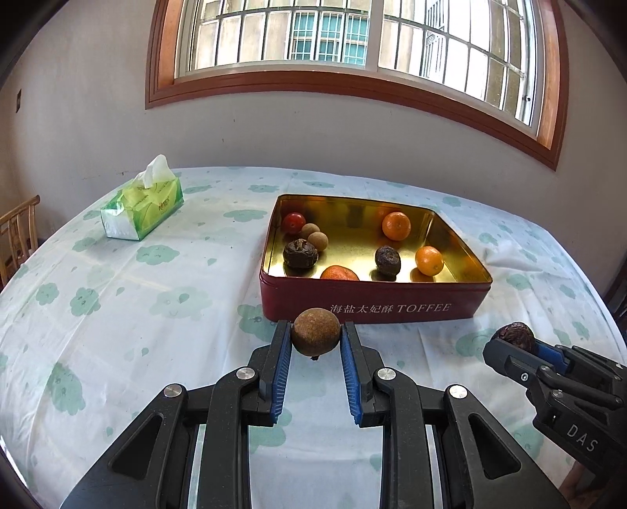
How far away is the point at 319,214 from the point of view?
1.112 ft

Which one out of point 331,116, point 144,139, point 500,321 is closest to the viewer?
point 500,321

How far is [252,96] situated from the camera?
0.567 metres

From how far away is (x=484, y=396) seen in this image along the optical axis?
0.150 meters

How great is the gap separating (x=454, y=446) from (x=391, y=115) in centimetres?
73.1

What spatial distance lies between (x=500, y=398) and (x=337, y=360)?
162 mm

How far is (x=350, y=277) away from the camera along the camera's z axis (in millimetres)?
218

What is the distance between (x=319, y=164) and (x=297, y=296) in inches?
23.19

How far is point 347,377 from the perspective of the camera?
0.092 meters

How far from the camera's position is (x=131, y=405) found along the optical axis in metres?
0.120

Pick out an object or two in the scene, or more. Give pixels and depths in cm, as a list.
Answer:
- small red fruit (292, 223): 31.1 cm
- green tissue box (142, 208): 28.1 cm
- red toffee tin (372, 308): 20.3 cm
- floral cloth (117, 298): 20.2 cm
- round tan longan (316, 331): 11.1 cm

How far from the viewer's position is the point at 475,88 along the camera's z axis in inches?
23.57

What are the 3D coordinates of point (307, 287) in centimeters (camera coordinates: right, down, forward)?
(-0.5, 1.8, 18.7)

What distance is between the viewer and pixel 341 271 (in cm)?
21.8

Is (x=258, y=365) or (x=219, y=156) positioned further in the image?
(x=219, y=156)

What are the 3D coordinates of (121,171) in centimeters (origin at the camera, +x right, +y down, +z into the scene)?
(-82.3, -40.0, 71.9)

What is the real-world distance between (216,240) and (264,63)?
713 millimetres

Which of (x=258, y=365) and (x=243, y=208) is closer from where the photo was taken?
(x=258, y=365)
